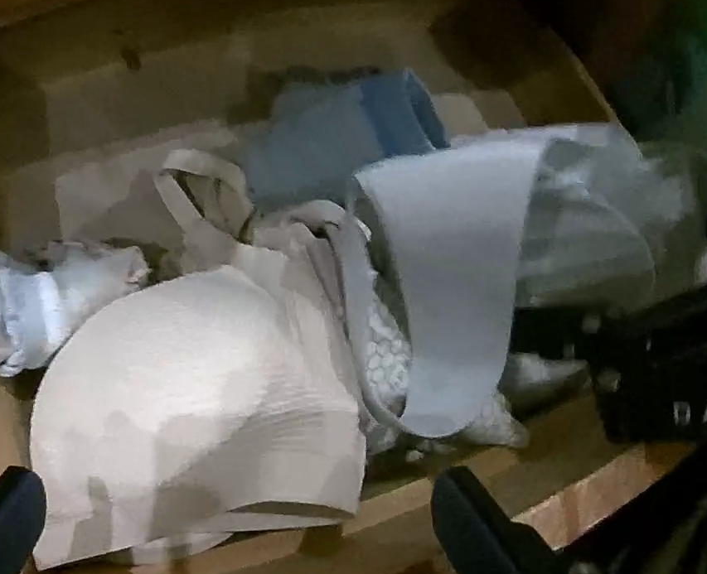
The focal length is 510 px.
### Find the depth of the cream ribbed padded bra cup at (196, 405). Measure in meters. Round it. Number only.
0.14

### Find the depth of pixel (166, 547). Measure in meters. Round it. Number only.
0.14

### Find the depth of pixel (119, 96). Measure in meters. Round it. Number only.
0.27

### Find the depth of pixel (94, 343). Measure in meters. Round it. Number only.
0.16

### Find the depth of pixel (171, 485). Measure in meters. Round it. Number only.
0.14

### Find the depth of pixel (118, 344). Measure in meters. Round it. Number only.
0.16

